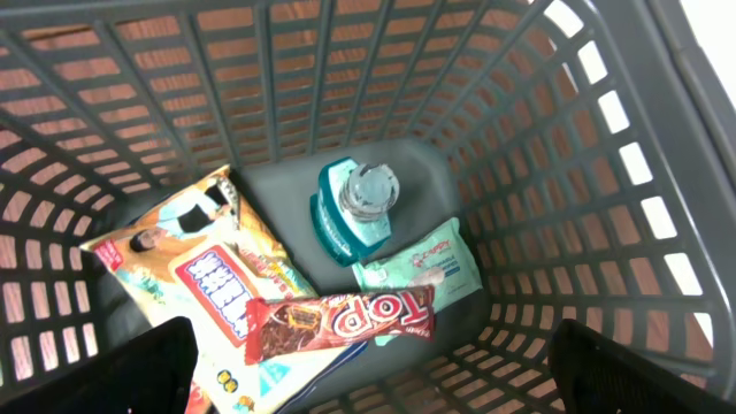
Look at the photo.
If I pad the canvas so the grey basket located at (543, 108) ends up centred, which side needs the extra padding, right or left?
right
Sorting detections by x ascending, would the grey basket located at (543, 108) come before or after an object sitting exactly at the image centre?
after
If a rail moved the gripper sideways until it reached the red plastic snack packet located at (294, 326), would it carry the gripper left or right in the camera image?
left
If the next step is grabbing the red plastic snack packet located at (294, 326), which way, right or left in the camera image, should the gripper head?
left
